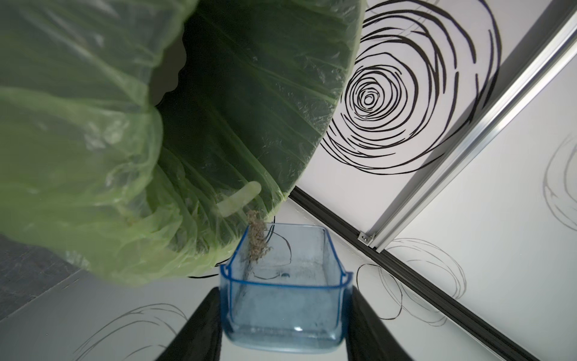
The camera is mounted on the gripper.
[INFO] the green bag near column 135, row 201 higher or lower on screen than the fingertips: Higher.
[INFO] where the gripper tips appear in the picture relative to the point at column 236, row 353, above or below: Above.
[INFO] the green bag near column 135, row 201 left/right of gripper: Left.
